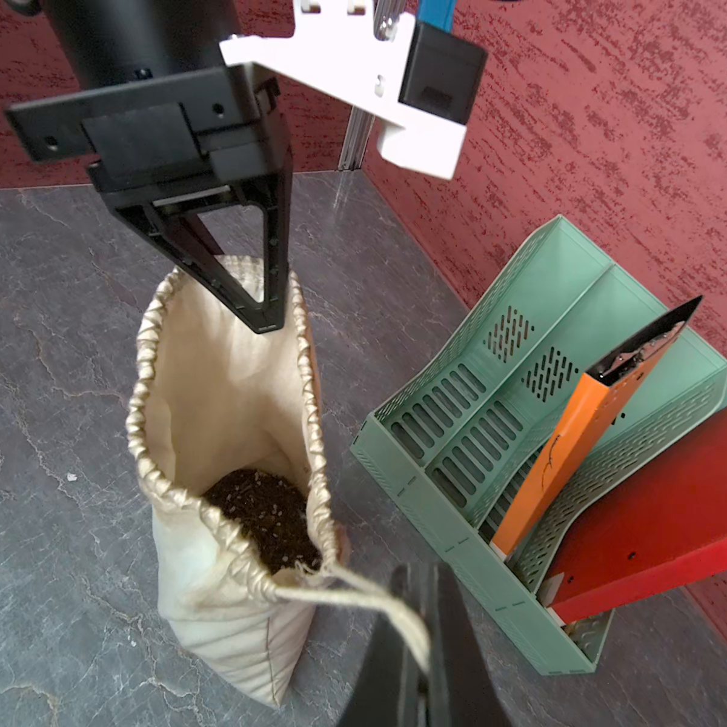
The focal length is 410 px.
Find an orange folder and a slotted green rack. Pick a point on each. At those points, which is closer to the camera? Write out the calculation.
Orange folder: at (608, 385), depth ≈ 28.4 cm
Slotted green rack: at (463, 435), depth ≈ 59.4 cm
Depths: 28.4 < 59.4
Answer: orange folder
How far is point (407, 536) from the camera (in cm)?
48.9
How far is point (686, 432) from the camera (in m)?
0.41
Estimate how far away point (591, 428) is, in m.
0.32
